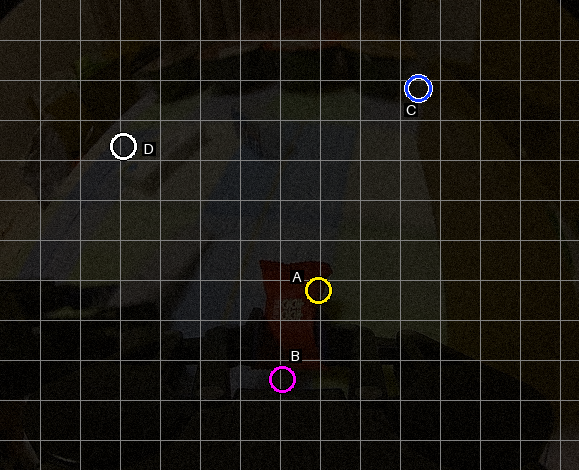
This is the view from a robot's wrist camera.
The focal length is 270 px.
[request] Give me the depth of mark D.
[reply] 38.5 centimetres.
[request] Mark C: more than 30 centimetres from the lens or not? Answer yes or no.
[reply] Yes.
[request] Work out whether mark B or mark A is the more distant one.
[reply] Mark B.
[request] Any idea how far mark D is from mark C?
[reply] 55.0 centimetres.
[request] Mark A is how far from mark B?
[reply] 7.9 centimetres.
